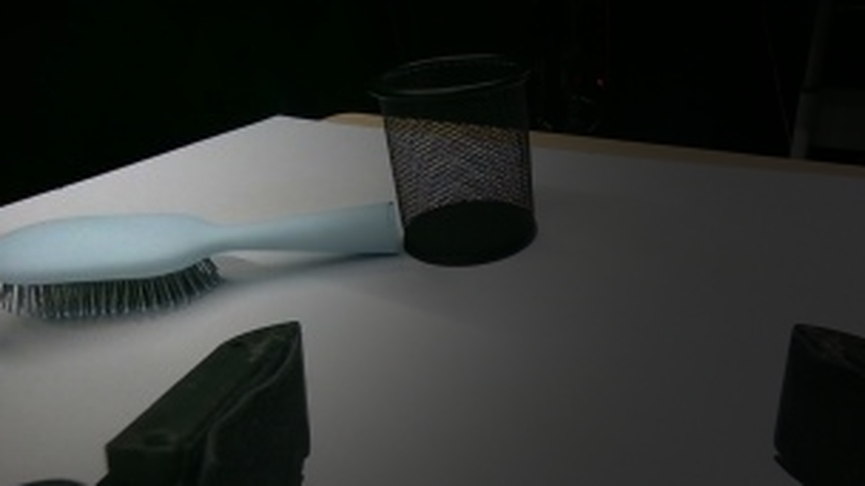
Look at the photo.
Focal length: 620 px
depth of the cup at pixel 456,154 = 32 centimetres
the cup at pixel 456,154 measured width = 8 centimetres
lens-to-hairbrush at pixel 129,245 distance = 32 centimetres
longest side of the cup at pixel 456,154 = 12 centimetres
